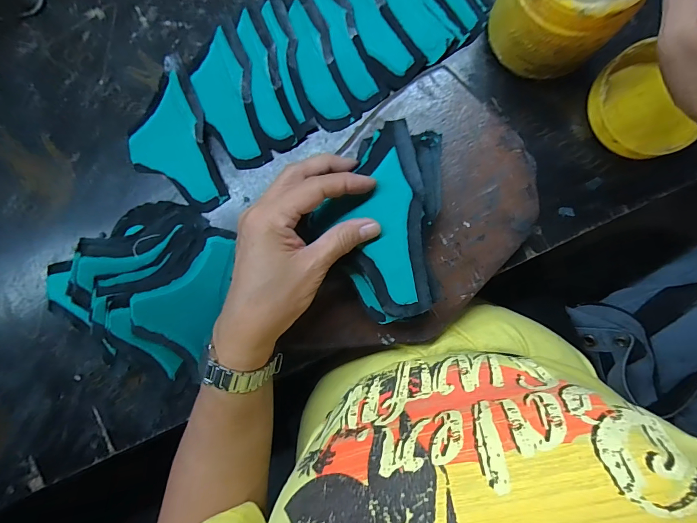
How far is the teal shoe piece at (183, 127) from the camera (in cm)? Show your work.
Edge pixels: (168, 59), (218, 207)
True size ~ 15.0 cm
Size in pixels = sqrt((218 - 168)**2 + (207 - 59)**2) = 156 px
Focal length ~ 340 px
Depth = focal length * true size / size in pixels = 340 * 15.0 / 156 = 32.7 cm
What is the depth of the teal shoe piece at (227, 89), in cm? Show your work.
Edge pixels: (216, 30), (267, 161)
True size ~ 13.2 cm
Size in pixels = sqrt((267 - 216)**2 + (161 - 30)**2) = 141 px
Depth = focal length * true size / size in pixels = 340 * 13.2 / 141 = 31.8 cm
